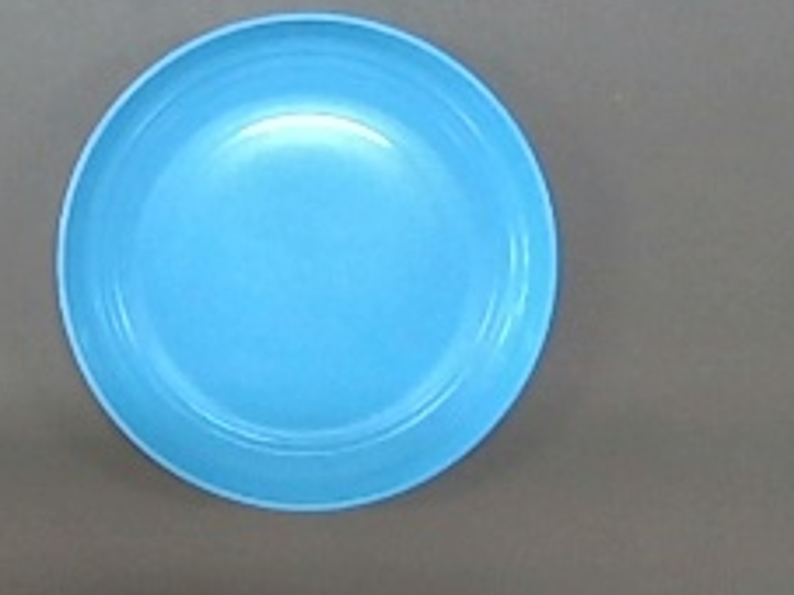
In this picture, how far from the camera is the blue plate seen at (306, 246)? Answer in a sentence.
The blue plate seen at (306, 246) is at a depth of 55.5 cm.
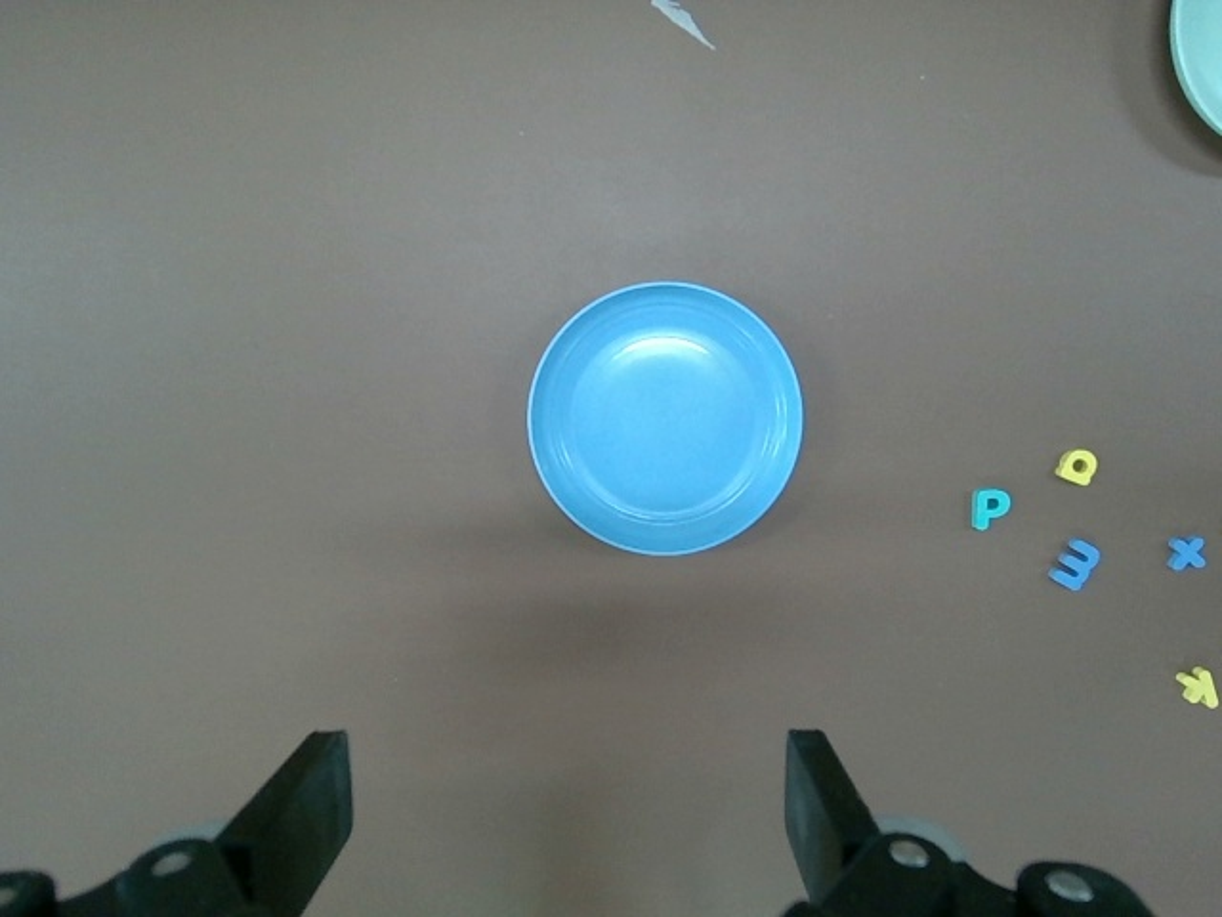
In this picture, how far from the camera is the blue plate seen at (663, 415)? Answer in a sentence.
The blue plate seen at (663, 415) is at a depth of 55.2 cm.
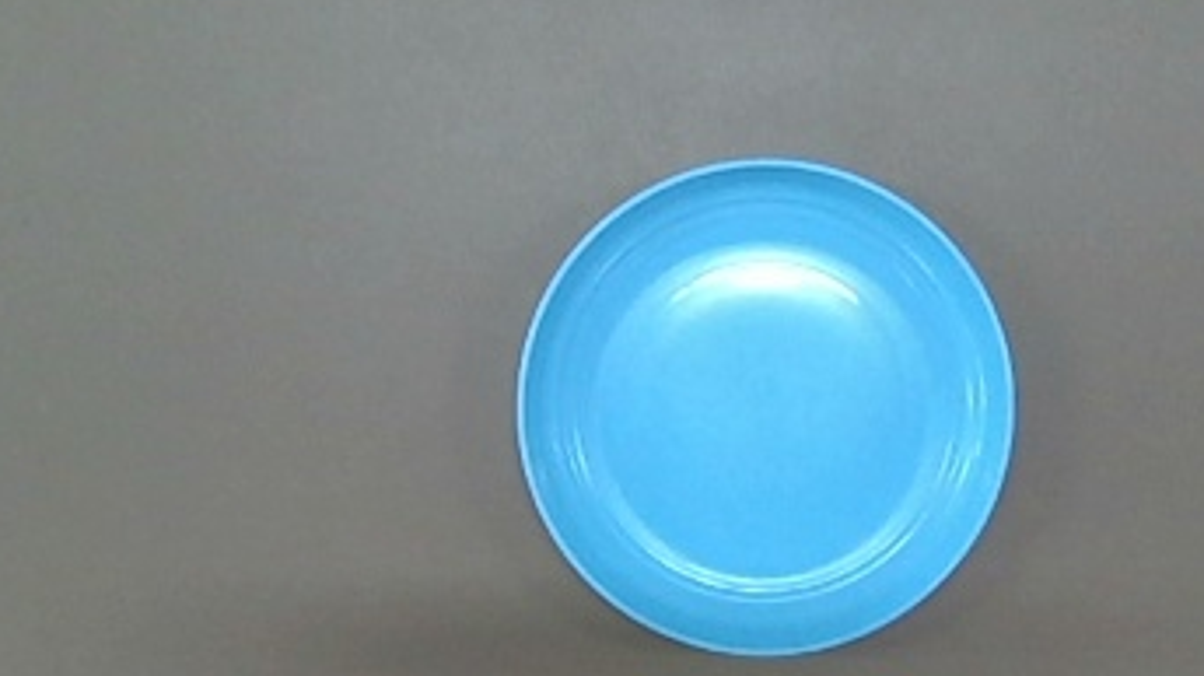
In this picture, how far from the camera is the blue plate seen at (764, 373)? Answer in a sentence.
The blue plate seen at (764, 373) is at a depth of 55.7 cm.
